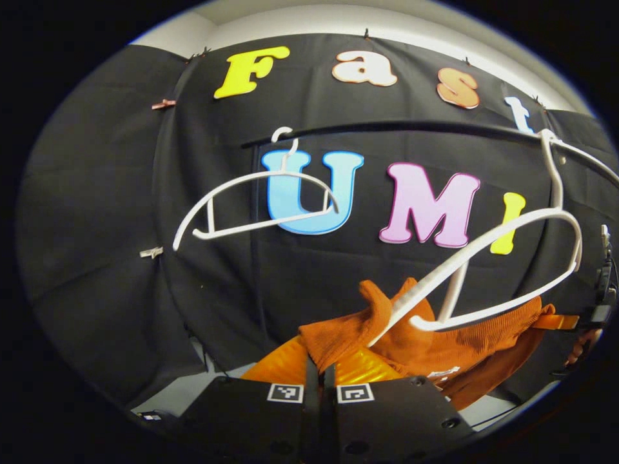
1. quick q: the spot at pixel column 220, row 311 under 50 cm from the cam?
No
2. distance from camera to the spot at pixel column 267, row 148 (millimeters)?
639 mm
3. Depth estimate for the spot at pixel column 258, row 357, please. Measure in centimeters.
97.2 cm
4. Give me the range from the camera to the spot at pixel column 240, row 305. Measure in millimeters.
861 mm
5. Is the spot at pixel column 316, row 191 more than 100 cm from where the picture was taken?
No
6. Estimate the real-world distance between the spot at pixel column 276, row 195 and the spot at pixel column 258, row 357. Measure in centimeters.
103.4 cm
